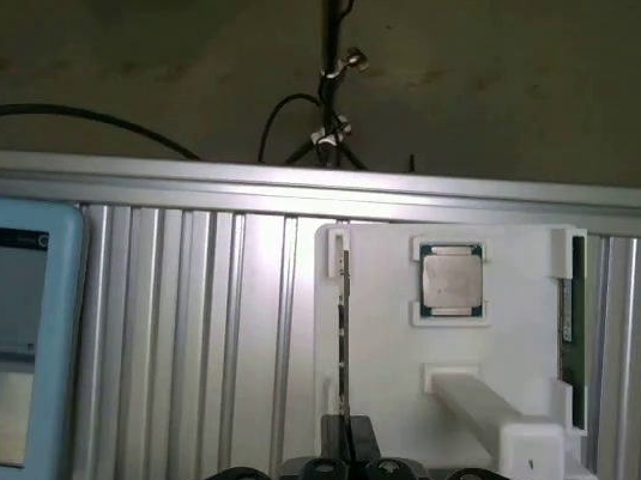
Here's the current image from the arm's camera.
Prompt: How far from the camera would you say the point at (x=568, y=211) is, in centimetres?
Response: 36.6 cm.

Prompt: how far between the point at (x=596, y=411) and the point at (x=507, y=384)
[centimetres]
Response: 7.6 cm.

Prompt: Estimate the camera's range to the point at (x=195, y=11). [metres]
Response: 1.261 m.

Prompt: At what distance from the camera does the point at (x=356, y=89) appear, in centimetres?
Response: 125.1 cm.

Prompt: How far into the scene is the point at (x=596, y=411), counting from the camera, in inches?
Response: 14.1 in.

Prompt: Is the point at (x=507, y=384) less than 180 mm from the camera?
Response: Nope.

